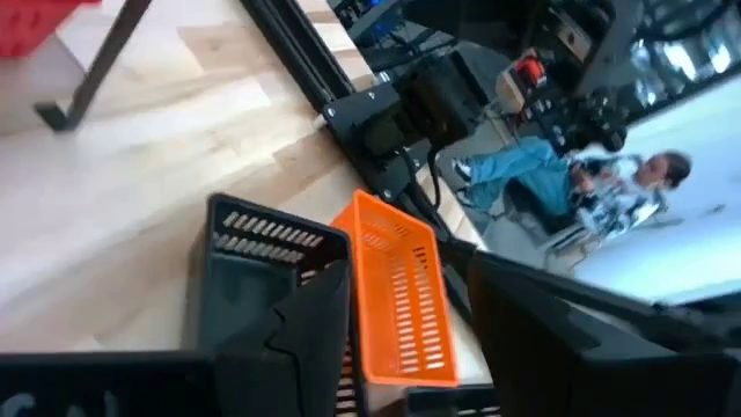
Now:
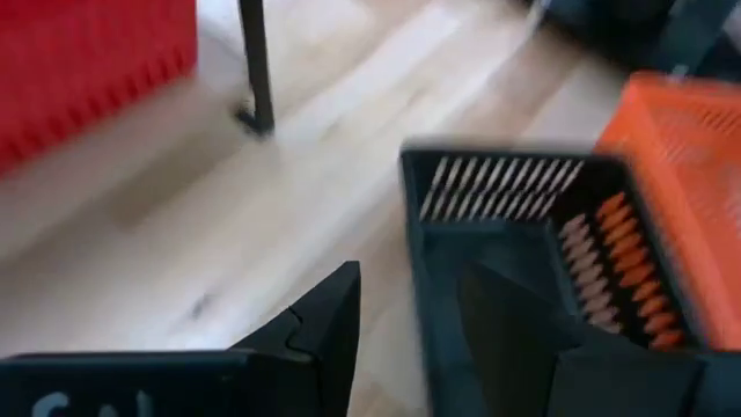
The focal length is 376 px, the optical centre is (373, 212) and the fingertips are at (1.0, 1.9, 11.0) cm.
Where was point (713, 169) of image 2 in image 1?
[391, 257]
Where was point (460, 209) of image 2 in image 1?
[237, 246]
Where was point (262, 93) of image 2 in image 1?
[85, 99]
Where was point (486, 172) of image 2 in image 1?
[263, 226]
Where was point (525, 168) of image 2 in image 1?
[288, 229]
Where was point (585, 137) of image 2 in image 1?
[328, 216]
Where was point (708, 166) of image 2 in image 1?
[389, 254]
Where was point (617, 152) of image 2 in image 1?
[344, 232]
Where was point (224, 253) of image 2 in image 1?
out of view
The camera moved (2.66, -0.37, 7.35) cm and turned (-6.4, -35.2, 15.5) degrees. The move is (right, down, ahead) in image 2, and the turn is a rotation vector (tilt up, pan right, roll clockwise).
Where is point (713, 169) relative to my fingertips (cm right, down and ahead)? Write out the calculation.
In image 1: (391, 257)
Lens distortion: too large to triangulate
Depth by eye ~ 24.5 cm
Right of the camera ~ 22.5 cm
Down from the camera ~ -2.8 cm
From the fingertips = (right, down, depth) - fingertips = (22.5, -2.8, 24.5) - (1.0, 1.9, 11.0) = (21.5, -4.7, 13.5) cm
Would closing now pinch that exact spot? no
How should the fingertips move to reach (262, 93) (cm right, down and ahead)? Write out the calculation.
In image 1: (85, 99)
Lens distortion: small
With the camera's turn undone = (85, 99) rotated by (6.4, 35.2, -15.5) degrees = (333, 120)
Parallax in x = 333 - 262 = 71 px
Pixels from centre = 333 - 373 = -40 px
Depth = (focal length * move right - pixels from centre * move ahead) / parallax = (376 * 2.66 - (-40) * 7.35) / 71 = (1000.16 - (-294)) / 71 = 1294.16 / 71 = 18.2 cm
Right of the camera = (x - centre x) * depth / focal length = (262 - 373) * 18.2 / 376 = -5.4 cm
Down from the camera = (y - centre y) * depth / focal length = (93 - 212) * 18.2 / 376 = -5.8 cm
From the fingertips = (right, down, depth) - fingertips = (-5.4, -5.8, 18.2) - (1.0, 1.9, 11.0) = (-6.4, -7.7, 7.2) cm
Would closing now pinch that exact spot? no
